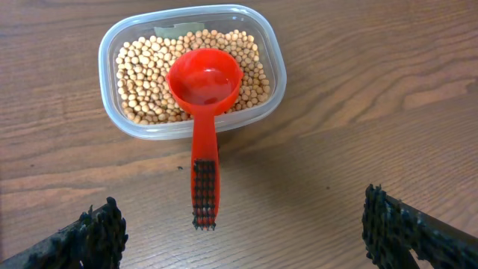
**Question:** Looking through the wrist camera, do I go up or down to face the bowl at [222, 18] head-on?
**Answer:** up

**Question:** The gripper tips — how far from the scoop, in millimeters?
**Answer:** ~173 millimeters

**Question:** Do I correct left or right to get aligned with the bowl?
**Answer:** left

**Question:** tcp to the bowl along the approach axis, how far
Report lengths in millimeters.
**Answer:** ~190 millimeters

